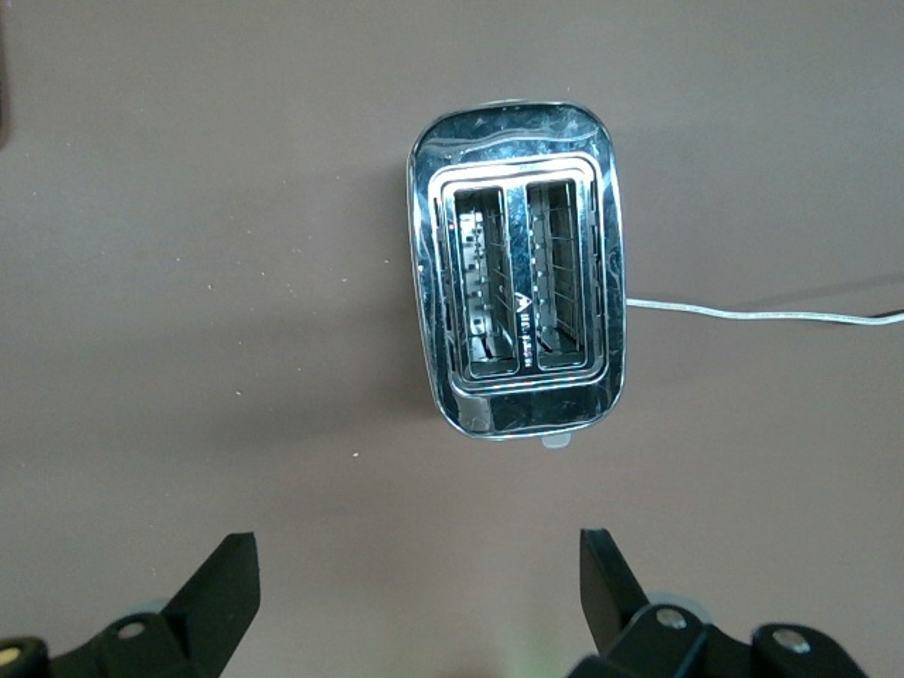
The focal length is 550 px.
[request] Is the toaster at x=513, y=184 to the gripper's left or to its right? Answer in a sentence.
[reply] The toaster at x=513, y=184 lies to the gripper's right.
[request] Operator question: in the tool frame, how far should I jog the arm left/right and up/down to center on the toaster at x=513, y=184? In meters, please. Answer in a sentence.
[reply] The alignment correction needed for the toaster at x=513, y=184 in the gripper's frame is 0.055 m to the right and 0.145 m up.
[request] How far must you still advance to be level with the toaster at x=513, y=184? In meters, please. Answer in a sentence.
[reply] In the gripper's forward direction, the gap from the tips to the toaster at x=513, y=184 measures 0.247 m.
